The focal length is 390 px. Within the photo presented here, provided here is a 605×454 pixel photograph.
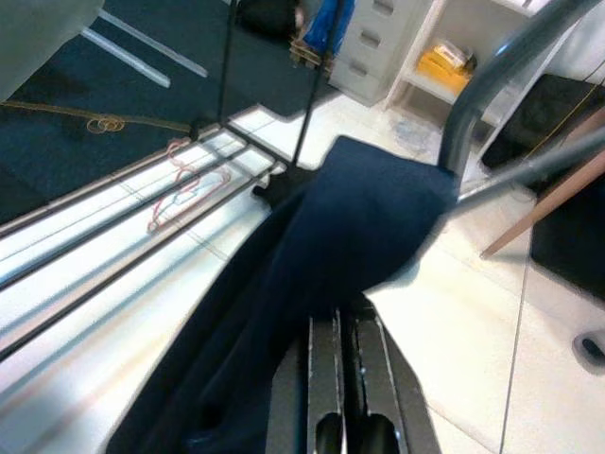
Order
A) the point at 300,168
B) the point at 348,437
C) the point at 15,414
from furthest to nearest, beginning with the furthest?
the point at 300,168 → the point at 15,414 → the point at 348,437

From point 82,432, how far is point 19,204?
1.925 ft

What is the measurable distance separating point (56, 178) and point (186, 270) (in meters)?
0.450

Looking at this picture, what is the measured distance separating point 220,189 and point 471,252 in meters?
0.901

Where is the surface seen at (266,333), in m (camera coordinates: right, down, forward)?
(-0.009, 0.024, 0.086)

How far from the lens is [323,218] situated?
3.15 inches

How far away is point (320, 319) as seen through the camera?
0.082 metres

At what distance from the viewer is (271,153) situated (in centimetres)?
116.0

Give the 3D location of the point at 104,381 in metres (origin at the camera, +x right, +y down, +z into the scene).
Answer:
(-0.384, 0.296, 0.720)

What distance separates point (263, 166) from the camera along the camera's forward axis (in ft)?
4.288

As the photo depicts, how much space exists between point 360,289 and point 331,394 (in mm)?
25

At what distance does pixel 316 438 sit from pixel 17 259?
98.8cm

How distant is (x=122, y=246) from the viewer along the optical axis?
0.939 m

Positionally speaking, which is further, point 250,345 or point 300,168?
point 300,168

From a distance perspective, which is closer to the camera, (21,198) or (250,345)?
(250,345)

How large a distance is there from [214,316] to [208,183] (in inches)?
43.90

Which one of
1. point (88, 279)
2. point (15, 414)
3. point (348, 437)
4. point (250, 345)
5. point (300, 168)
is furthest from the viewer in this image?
point (300, 168)

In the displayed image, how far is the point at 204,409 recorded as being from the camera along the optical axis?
102mm

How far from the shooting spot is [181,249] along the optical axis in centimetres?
98.6

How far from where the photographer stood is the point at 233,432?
0.098 metres

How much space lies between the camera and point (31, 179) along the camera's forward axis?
99.0cm

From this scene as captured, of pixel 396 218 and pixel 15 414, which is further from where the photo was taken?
pixel 15 414

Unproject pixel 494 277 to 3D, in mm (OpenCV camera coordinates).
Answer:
(646, 176, 1300)
